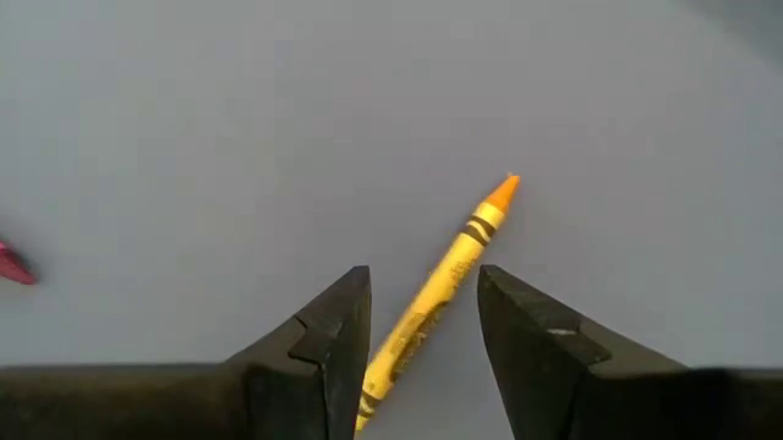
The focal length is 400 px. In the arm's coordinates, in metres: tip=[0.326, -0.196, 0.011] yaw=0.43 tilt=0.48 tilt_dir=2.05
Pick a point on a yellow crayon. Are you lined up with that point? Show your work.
Yellow crayon: pixel (447, 284)
Spot straight below the gripper: (425, 284)
Gap right in the picture: about 0.007 m
Gap up in the picture: about 0.000 m
Picture right, in the arm's axes = (cos(yaw), sin(yaw)) = (cos(0.43), sin(0.43)) = (0.909, 0.417)
Picture up, in the arm's axes = (-sin(yaw), cos(yaw)) = (-0.417, 0.909)
Move = gap right * picture right + gap up * picture up = 0.007 * (0.909, 0.417) + 0.000 * (-0.417, 0.909) = (0.006, 0.003) m
Target = tip + move = (0.326, -0.196) + (0.006, 0.003) = (0.332, -0.193) m
Length of the move = sqrt(0.006^2 + 0.003^2) = 0.007 m
Lined up (within 0.02 m)? 0.007 < 0.02, so yes
